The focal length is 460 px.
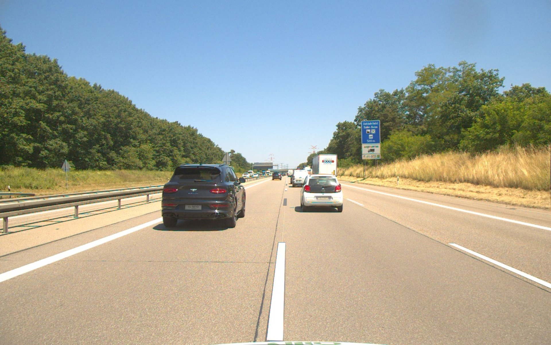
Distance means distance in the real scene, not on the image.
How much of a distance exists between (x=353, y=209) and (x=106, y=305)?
14.5m

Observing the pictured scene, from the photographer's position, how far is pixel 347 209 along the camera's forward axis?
1886cm

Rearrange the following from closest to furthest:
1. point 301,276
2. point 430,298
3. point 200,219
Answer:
point 430,298 < point 301,276 < point 200,219

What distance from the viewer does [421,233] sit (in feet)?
37.6

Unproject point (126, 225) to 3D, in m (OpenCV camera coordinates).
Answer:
(-4.42, 1.53, 13.40)

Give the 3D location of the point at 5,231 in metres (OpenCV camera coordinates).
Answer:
(-6.91, 1.47, 11.68)

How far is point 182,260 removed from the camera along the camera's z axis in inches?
312

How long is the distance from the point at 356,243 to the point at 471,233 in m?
3.63

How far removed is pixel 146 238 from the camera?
1066 centimetres

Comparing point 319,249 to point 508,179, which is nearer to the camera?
point 319,249

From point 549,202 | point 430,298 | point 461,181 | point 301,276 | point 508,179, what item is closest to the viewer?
point 430,298

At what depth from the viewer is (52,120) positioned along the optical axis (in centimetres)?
7944

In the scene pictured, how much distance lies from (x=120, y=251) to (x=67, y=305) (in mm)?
3646

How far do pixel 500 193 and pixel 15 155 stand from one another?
64607mm

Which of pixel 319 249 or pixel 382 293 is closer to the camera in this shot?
pixel 382 293

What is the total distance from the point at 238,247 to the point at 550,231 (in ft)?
27.0

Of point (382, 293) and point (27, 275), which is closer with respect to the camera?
point (382, 293)

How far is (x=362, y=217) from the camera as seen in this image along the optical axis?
15293 mm

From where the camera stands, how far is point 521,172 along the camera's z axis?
2659 cm

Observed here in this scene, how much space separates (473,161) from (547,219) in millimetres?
22675

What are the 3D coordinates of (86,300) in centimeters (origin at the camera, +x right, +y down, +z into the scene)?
(-228, 146, 545)

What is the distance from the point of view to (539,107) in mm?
31126

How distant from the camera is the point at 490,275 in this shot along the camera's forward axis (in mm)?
6826
